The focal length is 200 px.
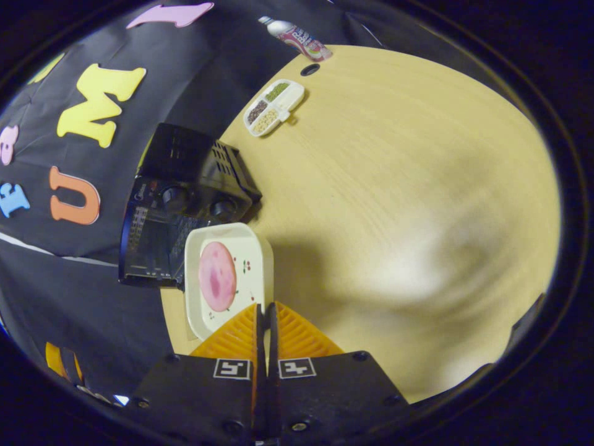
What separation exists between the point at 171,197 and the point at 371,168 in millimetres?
245

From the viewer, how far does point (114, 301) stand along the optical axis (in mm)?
525

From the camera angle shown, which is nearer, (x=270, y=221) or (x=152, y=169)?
(x=152, y=169)

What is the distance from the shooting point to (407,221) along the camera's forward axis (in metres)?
0.173

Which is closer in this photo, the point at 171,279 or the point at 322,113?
the point at 322,113

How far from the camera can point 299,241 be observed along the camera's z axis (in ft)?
0.837

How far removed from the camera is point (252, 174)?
1.158 feet

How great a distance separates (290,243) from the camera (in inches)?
10.42

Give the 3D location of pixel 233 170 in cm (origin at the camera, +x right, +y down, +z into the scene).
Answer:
(-10.8, -10.6, 32.2)

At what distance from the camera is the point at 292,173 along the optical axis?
0.944 feet

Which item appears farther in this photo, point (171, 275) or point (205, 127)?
point (205, 127)

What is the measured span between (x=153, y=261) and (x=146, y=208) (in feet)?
0.894

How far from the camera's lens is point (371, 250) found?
19.2 centimetres

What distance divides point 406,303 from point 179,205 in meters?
0.294

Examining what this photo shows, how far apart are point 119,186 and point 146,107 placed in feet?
1.245

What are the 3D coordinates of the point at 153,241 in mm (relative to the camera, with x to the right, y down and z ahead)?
(-384, 58, 431)

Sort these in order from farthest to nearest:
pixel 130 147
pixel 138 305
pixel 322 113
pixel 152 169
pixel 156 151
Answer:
pixel 138 305 > pixel 130 147 > pixel 322 113 > pixel 156 151 > pixel 152 169

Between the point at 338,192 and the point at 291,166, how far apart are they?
3.90 inches

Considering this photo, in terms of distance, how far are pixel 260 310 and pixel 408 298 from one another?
0.449ft

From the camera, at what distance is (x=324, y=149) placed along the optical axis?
254 millimetres

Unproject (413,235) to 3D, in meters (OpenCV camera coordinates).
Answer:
(0.114, 0.013, 0.167)

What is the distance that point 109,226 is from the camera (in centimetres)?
59.9

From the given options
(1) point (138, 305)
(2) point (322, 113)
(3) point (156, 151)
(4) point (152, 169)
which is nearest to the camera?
(4) point (152, 169)
